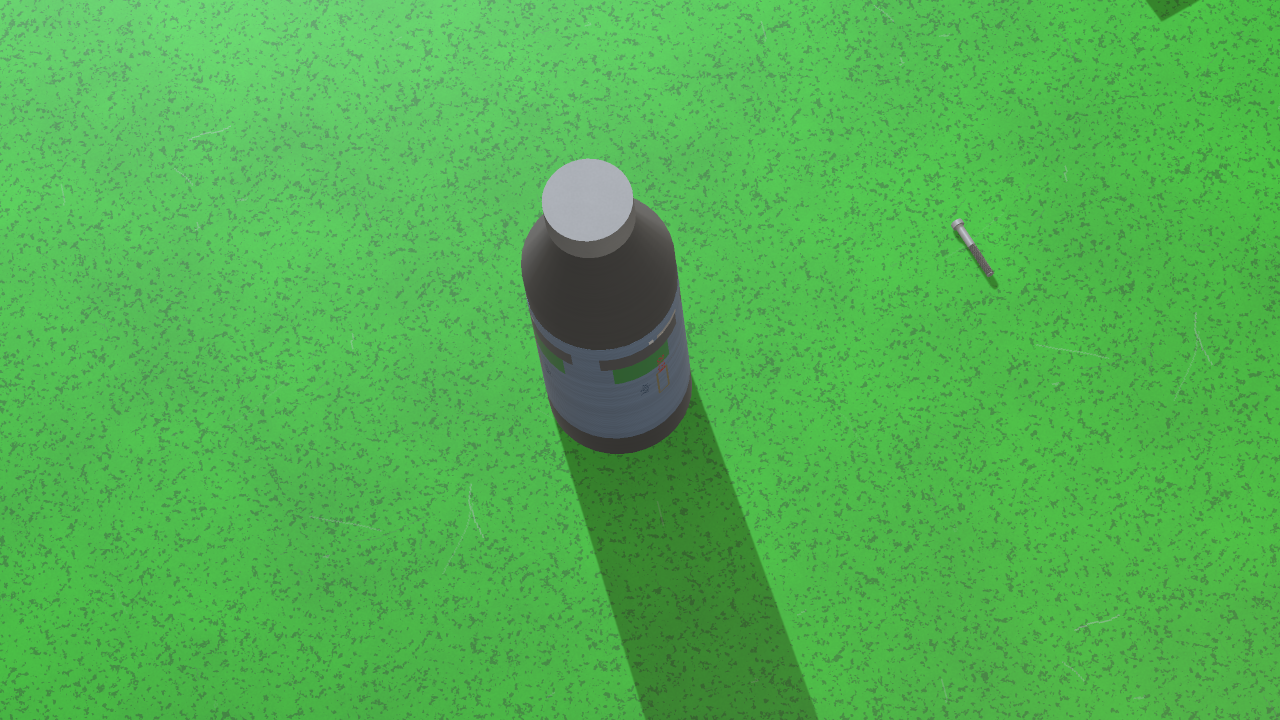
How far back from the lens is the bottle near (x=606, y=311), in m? 1.39
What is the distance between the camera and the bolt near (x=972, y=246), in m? 1.52
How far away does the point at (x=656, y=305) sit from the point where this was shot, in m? 1.40
